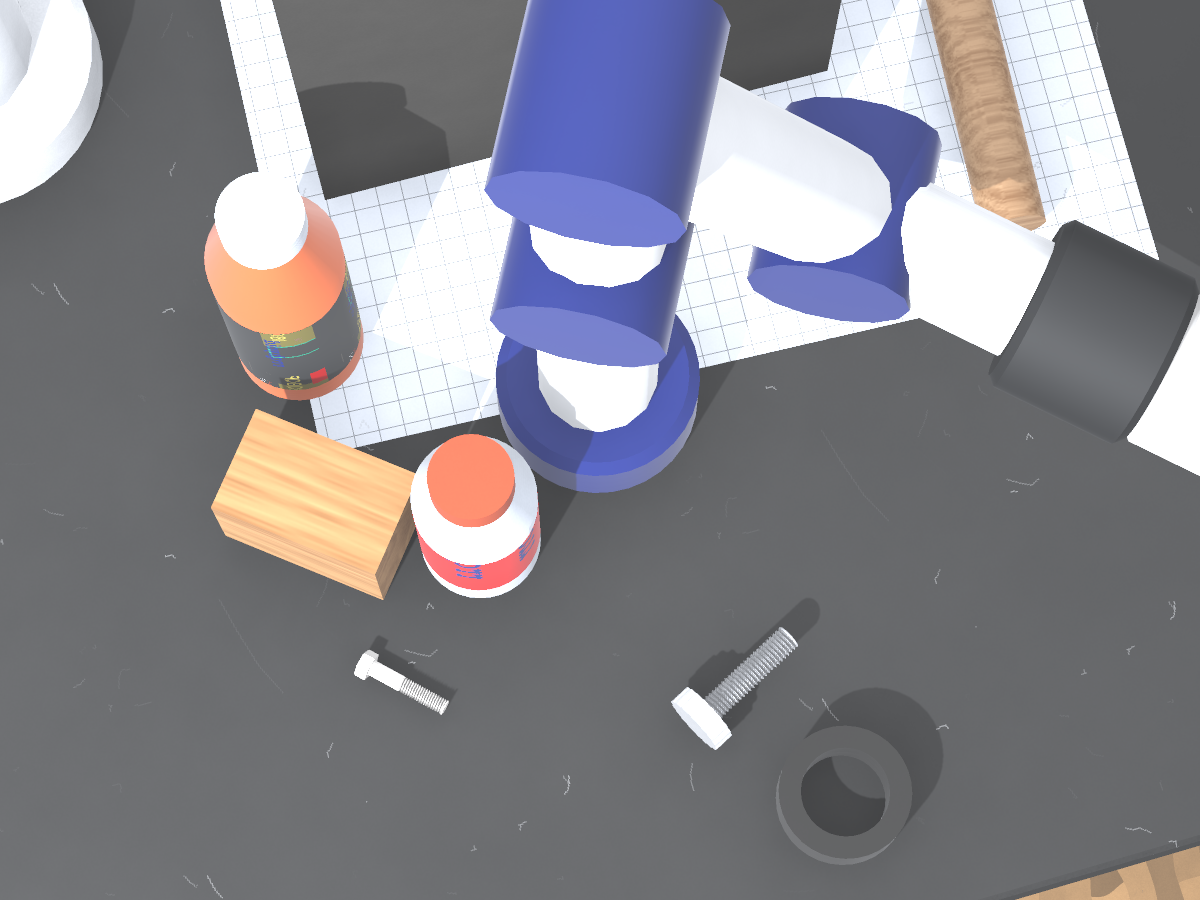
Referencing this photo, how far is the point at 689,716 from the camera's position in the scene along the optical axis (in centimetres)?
114.6

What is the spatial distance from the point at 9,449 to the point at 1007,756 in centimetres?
38.8

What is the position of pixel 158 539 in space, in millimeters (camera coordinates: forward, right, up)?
(1183, -164, -33)

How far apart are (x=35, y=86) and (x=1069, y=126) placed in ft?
1.290

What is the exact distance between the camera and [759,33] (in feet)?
3.833

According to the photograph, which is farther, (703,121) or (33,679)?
(33,679)

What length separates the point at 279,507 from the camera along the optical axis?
1138 mm

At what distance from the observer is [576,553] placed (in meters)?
1.182

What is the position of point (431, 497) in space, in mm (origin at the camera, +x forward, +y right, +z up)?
(1088, -58, -16)

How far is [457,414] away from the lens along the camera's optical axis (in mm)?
1194

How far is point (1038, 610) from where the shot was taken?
3.860 ft

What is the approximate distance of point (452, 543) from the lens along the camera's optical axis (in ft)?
3.627

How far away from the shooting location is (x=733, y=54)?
1182 mm

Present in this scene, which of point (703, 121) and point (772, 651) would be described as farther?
point (772, 651)

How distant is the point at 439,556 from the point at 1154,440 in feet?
0.828

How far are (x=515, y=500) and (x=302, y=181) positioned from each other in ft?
0.613

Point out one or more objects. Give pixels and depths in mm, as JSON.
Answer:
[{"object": "bottle", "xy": [283, 288], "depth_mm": 1080}, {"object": "bolt", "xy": [731, 690], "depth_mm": 1154}]

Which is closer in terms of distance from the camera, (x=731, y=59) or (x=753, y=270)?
(x=753, y=270)
